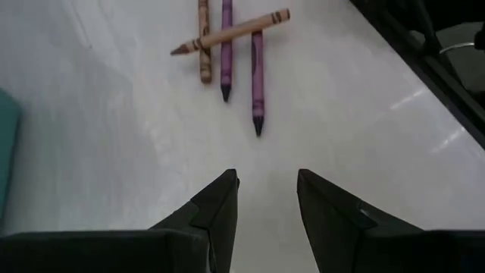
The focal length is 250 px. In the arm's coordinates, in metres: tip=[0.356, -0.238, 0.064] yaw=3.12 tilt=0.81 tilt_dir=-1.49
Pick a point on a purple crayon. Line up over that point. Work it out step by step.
Purple crayon: at (256, 37)
Going straight down, the gripper lands at: (269, 203)
Error right in the image ≈ -0.005 m
Error up in the image ≈ 0.123 m
Image right, in the arm's axes = (cos(yaw), sin(yaw)) = (cos(3.12), sin(3.12)) = (-1.000, 0.022)
Image up, in the arm's axes = (-sin(yaw), cos(yaw)) = (-0.022, -1.000)
Move = error right * image right + error up * image up = -0.005 * (-1.000, 0.022) + 0.123 * (-0.022, -1.000) = (0.002, -0.123) m
Goal = tip + move = (0.356, -0.238) + (0.002, -0.123) = (0.358, -0.361) m
Distance to move = sqrt(0.002^2 + (-0.123)^2) = 0.123 m
Lined up to begin with (within 0.02 m)? 0.123 >= 0.02, so no
